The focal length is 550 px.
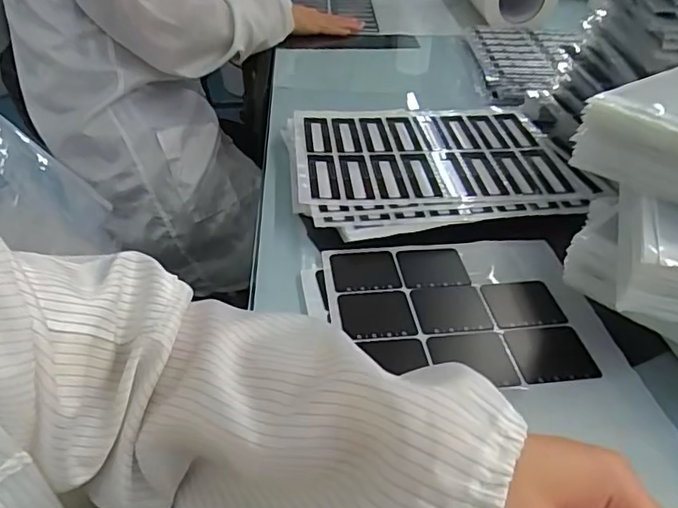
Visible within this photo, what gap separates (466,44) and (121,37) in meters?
0.551

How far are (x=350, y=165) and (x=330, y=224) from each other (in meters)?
0.101

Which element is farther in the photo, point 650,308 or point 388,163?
point 388,163

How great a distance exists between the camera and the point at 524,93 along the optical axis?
0.719m

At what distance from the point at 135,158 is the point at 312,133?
0.368 m

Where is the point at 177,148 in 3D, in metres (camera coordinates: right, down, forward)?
(-0.259, -0.169, 0.878)

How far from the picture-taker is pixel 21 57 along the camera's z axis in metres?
0.856

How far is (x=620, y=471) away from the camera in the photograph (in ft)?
0.697

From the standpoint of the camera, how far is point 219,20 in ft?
2.715

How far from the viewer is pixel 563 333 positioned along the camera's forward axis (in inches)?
16.58

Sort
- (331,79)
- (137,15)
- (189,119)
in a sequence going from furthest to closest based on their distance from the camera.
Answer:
(331,79) > (189,119) > (137,15)

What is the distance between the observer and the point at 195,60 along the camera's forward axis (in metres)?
0.771

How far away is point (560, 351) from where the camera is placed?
1.394ft

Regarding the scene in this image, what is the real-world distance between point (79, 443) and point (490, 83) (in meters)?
0.662

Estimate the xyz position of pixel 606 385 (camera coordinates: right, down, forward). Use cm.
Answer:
(18.2, 8.9, 37.3)

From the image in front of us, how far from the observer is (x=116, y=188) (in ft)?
2.860

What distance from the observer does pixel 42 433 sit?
268 mm

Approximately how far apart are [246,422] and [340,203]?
273 millimetres

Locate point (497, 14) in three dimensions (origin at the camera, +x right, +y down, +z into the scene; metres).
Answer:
(0.268, -0.406, 0.928)

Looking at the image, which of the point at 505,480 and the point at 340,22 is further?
the point at 340,22

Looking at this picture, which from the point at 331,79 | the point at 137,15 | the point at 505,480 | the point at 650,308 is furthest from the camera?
the point at 331,79

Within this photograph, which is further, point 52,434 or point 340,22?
point 340,22

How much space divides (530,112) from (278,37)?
43.6 centimetres
